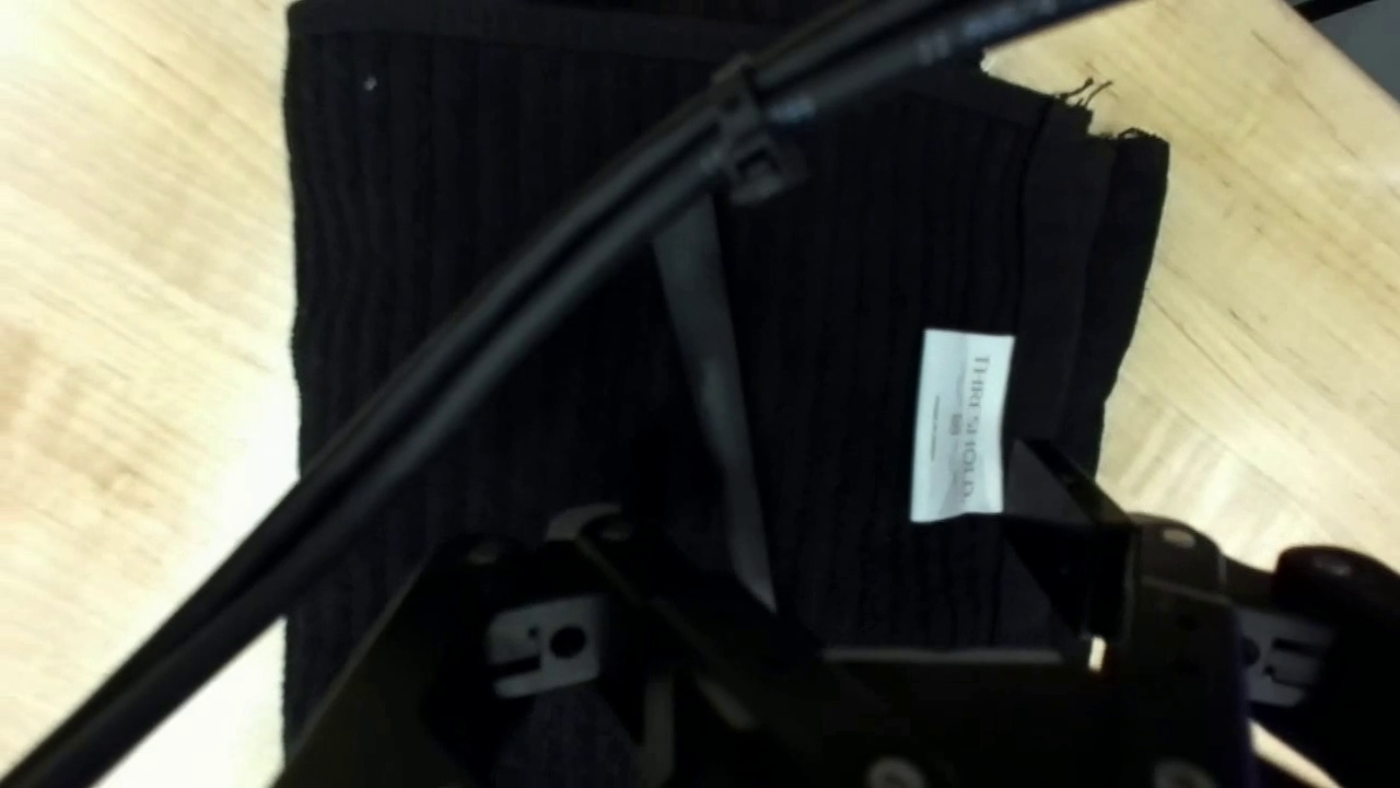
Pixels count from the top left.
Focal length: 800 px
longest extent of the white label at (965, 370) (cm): 3.9
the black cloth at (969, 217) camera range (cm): 16.8
